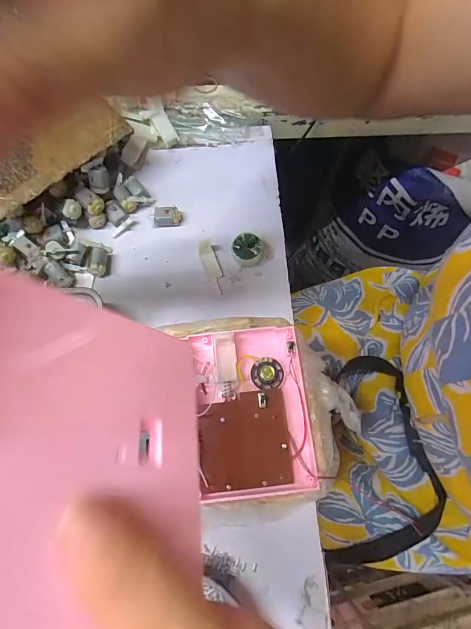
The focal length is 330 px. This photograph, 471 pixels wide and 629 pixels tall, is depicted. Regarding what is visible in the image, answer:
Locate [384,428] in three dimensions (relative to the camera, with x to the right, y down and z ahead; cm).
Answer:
(15.4, 11.9, 34.2)

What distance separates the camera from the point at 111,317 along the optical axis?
0.147 m

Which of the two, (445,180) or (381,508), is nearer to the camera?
(381,508)

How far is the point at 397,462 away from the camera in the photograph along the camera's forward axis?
1.112 ft

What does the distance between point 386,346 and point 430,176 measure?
1.212 feet

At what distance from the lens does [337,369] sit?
38.9 centimetres

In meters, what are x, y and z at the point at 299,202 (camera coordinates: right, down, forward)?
(0.163, -0.283, 0.836)

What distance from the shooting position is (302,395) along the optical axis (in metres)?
0.279

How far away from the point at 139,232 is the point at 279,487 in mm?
291

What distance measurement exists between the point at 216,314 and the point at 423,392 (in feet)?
0.671

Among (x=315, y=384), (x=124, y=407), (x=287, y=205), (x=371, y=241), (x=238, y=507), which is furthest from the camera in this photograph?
(x=287, y=205)

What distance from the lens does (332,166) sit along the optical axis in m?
0.751

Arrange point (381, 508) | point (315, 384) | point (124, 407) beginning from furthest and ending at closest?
point (381, 508)
point (315, 384)
point (124, 407)

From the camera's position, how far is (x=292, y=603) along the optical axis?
0.266 meters

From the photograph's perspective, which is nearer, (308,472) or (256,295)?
(308,472)

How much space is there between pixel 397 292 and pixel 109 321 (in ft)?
1.175

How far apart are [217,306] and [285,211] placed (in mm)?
593

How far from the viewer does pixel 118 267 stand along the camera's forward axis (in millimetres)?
358

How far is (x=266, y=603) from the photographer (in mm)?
266

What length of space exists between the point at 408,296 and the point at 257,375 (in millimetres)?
222

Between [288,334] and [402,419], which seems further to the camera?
[402,419]

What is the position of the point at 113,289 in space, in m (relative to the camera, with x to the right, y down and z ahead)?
(-0.129, -0.026, 0.346)

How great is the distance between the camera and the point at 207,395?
0.291m
